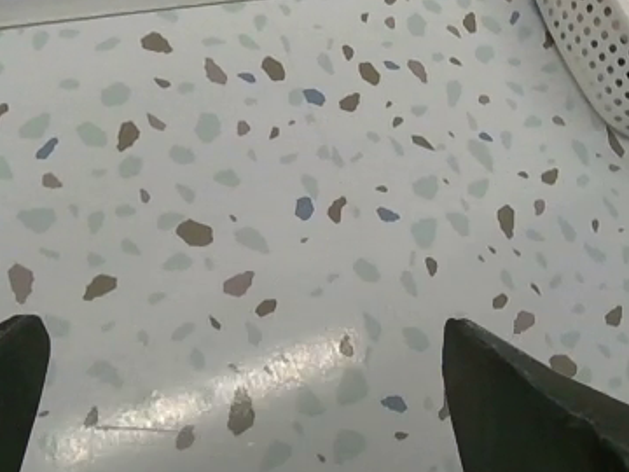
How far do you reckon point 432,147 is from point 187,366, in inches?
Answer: 8.9 in.
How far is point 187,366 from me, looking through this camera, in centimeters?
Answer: 36.0 cm.
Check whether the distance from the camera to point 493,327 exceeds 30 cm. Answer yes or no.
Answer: Yes.
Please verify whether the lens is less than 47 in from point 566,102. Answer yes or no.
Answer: Yes.
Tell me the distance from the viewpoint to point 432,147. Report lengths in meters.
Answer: 0.471 m.
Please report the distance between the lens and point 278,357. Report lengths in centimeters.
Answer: 38.0 cm.
